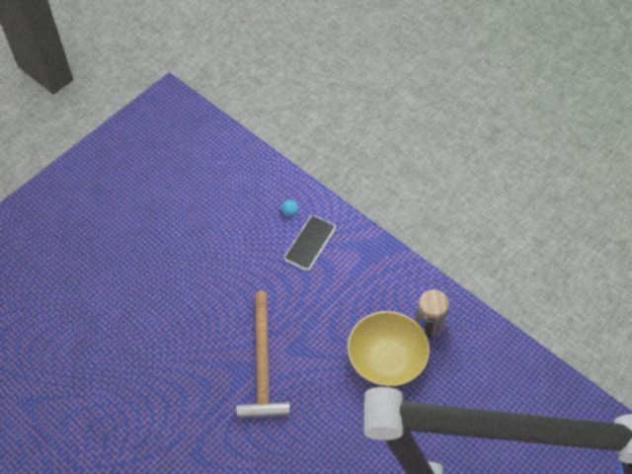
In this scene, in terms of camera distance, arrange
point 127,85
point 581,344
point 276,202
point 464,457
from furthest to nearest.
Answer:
point 127,85, point 581,344, point 276,202, point 464,457

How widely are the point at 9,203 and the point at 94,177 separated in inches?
8.30

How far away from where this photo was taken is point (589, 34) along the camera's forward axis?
12.057 ft

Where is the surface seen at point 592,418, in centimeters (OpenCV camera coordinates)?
(58.7, 38.4, 195.1)

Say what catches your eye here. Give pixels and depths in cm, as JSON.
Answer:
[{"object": "hammer", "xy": [262, 369], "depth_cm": 197.8}, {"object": "phone", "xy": [309, 243], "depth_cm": 216.6}]

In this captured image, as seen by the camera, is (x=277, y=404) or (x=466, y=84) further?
(x=466, y=84)

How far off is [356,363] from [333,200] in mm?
444

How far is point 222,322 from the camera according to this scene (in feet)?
6.78

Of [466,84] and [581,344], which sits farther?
[466,84]

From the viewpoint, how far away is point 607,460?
6.243 ft

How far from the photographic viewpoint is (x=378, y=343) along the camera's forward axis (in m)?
2.04

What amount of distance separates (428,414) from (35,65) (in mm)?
2484

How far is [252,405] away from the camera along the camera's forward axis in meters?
1.94

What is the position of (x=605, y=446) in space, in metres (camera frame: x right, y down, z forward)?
(0.476, 0.345, 1.515)

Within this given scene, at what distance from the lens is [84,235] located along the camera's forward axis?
85.98 inches

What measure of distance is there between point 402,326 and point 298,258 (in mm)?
295

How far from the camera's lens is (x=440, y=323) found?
199.5 cm

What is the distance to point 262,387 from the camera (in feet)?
6.42
